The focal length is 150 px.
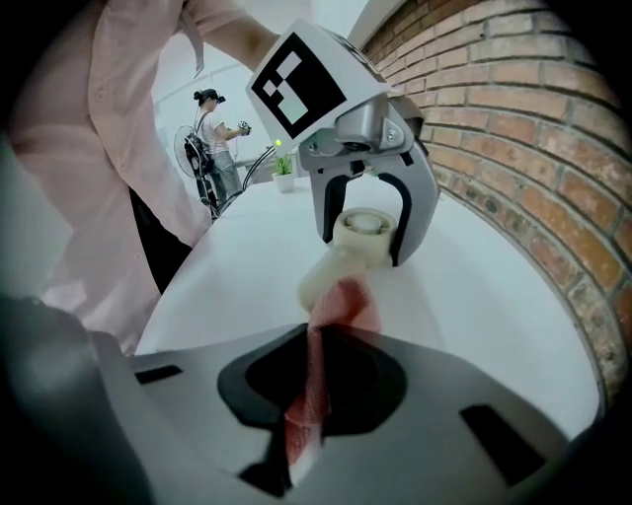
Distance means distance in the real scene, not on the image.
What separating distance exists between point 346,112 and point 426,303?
0.546ft

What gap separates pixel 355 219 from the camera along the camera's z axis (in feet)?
0.525

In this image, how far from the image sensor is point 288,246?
0.666ft

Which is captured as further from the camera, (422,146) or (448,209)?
(448,209)

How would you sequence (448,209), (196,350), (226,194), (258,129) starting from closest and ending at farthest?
(196,350) < (448,209) < (226,194) < (258,129)

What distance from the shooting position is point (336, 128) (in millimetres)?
77

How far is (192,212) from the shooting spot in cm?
24.1

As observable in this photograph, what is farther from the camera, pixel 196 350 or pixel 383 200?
pixel 383 200

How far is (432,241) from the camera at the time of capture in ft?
0.619

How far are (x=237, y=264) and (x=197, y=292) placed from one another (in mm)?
61

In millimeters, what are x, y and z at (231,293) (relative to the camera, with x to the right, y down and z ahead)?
(-93, 49, 146)

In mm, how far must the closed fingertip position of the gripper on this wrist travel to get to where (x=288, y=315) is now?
27

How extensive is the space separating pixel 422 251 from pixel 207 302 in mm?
269

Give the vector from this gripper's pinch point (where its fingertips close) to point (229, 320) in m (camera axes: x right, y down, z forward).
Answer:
(-0.076, 0.015, 0.016)

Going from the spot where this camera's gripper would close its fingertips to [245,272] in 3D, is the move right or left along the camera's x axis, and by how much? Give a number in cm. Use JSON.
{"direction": "left", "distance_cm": 7.9}

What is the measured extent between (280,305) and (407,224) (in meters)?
0.134

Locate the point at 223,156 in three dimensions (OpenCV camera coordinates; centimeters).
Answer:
(-85.9, -85.8, 111.7)

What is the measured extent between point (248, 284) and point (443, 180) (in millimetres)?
527

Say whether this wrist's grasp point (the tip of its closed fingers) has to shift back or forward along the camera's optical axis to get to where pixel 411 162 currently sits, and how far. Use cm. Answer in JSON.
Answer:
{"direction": "back", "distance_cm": 2.1}

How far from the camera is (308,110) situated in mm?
72

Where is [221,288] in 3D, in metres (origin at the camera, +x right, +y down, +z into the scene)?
(-0.109, 0.046, 0.152)

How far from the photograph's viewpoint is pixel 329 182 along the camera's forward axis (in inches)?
5.39

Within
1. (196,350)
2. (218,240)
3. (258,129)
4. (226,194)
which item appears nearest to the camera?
(196,350)

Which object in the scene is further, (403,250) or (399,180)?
(403,250)

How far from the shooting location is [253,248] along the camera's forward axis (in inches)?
8.10

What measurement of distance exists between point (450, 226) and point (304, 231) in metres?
0.262

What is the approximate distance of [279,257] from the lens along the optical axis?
186 millimetres
